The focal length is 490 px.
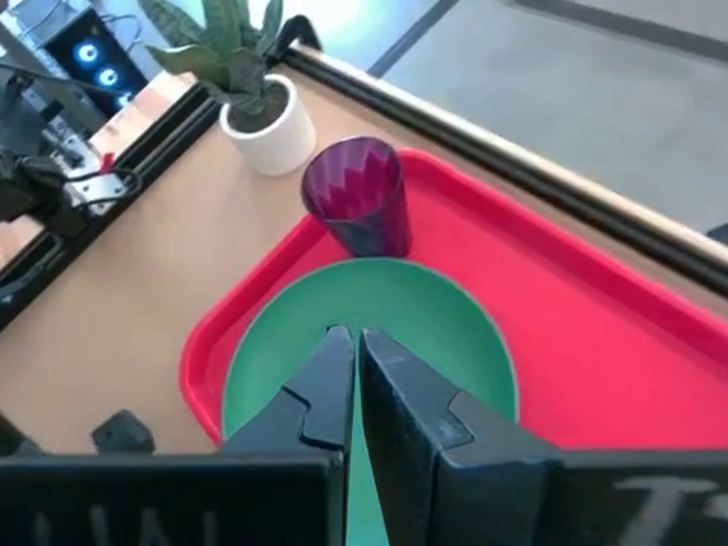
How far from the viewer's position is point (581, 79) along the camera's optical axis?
1739 mm

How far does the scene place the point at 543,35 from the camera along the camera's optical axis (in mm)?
1887

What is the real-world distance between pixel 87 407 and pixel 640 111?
5.645ft

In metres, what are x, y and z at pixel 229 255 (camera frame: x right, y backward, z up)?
(-0.169, -0.610, 0.022)

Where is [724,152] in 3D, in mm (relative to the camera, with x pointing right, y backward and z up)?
(1009, -1488, 340)

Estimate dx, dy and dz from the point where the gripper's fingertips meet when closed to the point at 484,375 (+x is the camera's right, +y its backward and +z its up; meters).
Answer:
(0.100, -0.319, -0.068)

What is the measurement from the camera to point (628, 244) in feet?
1.587

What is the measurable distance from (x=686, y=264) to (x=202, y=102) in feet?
2.190

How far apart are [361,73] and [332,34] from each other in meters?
1.790

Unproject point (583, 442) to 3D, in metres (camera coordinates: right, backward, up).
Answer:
(0.179, -0.424, -0.139)

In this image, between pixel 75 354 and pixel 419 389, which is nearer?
pixel 419 389

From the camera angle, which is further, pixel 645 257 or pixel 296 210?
pixel 296 210

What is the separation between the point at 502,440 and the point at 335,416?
2.2cm

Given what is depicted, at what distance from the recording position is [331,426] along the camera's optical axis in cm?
6.4

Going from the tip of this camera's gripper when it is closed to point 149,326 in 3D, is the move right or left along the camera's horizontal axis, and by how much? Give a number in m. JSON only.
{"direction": "left", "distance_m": 0.267}

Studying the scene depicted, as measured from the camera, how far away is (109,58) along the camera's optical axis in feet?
6.211

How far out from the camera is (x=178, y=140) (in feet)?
2.378

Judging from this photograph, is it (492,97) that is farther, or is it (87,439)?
(492,97)

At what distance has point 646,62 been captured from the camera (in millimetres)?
1704

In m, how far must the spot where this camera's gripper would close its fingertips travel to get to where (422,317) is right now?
0.368

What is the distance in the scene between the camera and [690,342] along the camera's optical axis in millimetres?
425

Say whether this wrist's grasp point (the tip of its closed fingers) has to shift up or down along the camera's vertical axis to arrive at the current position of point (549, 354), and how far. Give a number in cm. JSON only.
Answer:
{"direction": "down", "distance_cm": 5.4}

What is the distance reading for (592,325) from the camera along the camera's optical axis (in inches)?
18.15

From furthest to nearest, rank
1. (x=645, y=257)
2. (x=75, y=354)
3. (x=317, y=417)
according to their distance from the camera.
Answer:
(x=75, y=354) → (x=645, y=257) → (x=317, y=417)

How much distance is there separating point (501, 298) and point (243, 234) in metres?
0.322

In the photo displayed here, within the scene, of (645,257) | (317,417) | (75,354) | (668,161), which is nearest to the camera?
(317,417)

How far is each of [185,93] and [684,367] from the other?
0.730m
